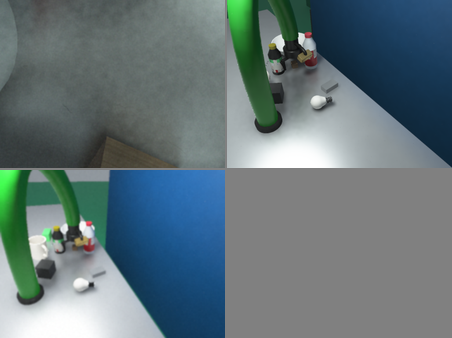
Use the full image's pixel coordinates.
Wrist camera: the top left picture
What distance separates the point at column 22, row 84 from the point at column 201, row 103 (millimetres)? ~52 millimetres
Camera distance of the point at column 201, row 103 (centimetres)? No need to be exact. ~11 centimetres
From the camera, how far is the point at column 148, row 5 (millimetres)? ~94 millimetres
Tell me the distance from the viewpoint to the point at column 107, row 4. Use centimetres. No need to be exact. ~9 centimetres
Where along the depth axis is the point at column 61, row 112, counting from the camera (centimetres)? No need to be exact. ~11 centimetres
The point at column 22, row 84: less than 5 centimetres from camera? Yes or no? no
